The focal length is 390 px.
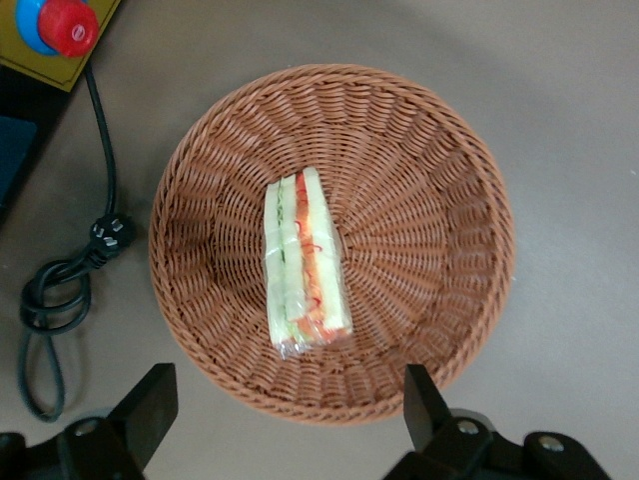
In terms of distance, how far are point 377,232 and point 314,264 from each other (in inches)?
3.81

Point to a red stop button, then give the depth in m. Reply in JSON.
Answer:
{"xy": [60, 20], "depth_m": 0.276}

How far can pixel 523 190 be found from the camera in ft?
1.164

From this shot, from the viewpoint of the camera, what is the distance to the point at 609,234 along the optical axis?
1.167ft

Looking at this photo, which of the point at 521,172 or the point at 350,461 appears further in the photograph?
the point at 350,461

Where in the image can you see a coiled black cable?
(60, 289)

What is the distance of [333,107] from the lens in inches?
12.81

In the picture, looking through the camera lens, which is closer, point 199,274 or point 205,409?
point 199,274

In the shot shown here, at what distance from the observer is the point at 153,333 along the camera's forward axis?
0.383m

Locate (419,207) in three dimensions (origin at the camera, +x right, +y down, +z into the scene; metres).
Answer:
(0.086, -0.033, 0.342)

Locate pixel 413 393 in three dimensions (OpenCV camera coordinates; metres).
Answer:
(0.031, 0.050, 0.130)

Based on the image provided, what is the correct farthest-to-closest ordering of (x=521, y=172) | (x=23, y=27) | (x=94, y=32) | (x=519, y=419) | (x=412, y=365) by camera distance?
1. (x=519, y=419)
2. (x=521, y=172)
3. (x=94, y=32)
4. (x=23, y=27)
5. (x=412, y=365)

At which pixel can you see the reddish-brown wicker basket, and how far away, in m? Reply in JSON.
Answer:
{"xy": [430, 201], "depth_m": 0.342}

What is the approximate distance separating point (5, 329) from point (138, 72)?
0.949 ft

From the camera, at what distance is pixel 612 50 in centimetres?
34.0

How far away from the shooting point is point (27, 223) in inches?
14.85

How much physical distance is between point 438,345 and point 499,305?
6.1 centimetres

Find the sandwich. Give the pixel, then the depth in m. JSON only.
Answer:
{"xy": [304, 262], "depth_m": 0.269}

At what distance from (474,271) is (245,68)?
0.272 meters

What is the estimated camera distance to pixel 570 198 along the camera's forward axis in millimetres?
354

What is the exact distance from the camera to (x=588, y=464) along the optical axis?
0.089 m
